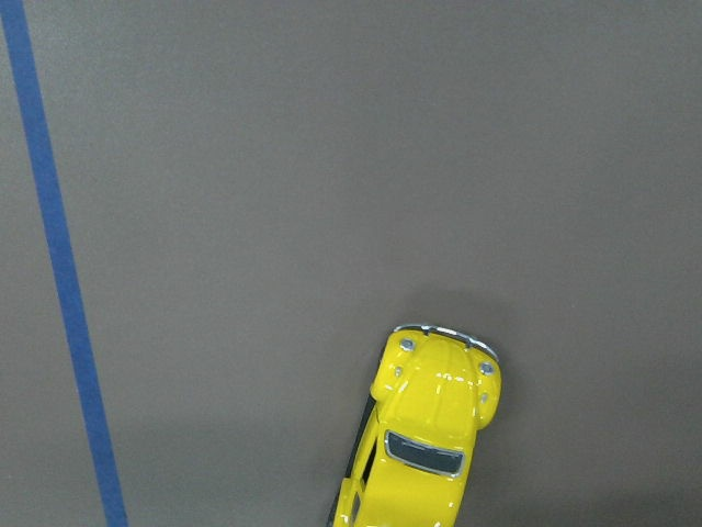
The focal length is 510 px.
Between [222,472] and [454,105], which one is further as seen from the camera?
[222,472]

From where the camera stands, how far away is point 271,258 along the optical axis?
0.699ft

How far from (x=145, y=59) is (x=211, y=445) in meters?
0.165

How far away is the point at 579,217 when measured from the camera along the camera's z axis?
205 mm

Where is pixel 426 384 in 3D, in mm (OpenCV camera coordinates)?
(28, 44, 188)

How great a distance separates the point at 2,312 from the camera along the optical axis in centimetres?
22.1

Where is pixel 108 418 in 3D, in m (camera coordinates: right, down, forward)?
(-0.109, 0.069, 0.228)

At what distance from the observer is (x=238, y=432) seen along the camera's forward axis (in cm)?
22.7

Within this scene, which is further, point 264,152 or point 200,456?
point 200,456

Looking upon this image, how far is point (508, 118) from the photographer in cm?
20.0

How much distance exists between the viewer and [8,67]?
20.4cm

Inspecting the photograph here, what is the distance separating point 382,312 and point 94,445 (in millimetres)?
144

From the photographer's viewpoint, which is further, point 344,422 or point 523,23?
point 344,422

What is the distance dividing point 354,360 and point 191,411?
76mm

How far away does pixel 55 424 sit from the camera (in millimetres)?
229

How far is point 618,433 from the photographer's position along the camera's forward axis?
220 millimetres

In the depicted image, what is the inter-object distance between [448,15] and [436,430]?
0.156 m

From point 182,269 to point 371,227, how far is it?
0.082 m

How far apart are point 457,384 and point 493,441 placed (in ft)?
0.173

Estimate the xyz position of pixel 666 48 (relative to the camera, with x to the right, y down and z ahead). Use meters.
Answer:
(0.120, -0.083, 0.193)

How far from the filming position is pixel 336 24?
19.7cm
